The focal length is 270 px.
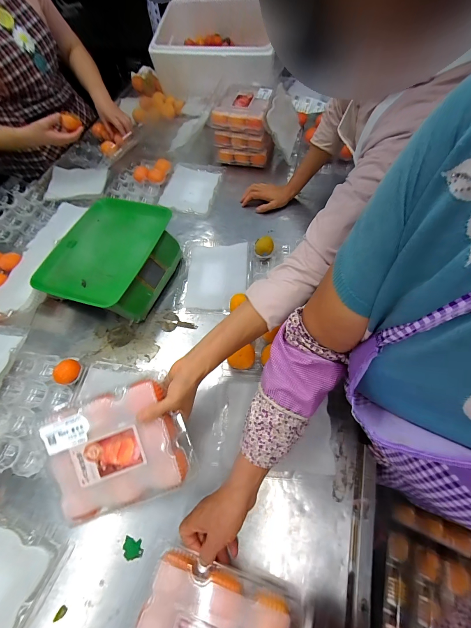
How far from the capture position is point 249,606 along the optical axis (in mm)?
352

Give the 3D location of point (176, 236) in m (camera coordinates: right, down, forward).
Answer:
(-0.171, -0.228, 0.784)

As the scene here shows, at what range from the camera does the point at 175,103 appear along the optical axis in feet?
3.613

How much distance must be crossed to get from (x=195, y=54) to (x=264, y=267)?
3.340ft

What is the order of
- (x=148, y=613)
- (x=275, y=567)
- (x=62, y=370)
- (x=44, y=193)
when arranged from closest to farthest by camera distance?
(x=148, y=613), (x=275, y=567), (x=62, y=370), (x=44, y=193)

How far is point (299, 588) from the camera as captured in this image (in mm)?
400

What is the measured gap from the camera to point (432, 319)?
0.639 ft

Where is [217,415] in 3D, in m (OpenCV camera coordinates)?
(-0.034, 0.191, 0.507)

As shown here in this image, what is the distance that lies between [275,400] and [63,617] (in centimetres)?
45.9

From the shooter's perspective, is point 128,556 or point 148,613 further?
point 128,556

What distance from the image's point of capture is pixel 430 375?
21.0 cm

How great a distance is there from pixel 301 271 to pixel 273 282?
0.146ft

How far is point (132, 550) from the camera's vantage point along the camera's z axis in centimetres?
43.2

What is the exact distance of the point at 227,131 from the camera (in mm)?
858

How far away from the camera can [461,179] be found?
15.9 centimetres

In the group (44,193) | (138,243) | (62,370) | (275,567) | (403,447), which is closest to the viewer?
(403,447)

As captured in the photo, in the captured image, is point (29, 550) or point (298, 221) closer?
point (29, 550)

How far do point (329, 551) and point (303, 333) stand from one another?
13.75 inches

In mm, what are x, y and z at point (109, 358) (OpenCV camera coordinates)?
(-281, 98, 597)

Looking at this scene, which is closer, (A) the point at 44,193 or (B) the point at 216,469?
(B) the point at 216,469

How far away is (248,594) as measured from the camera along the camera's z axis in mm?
364

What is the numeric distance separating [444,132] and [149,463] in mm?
465

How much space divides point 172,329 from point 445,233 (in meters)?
0.538
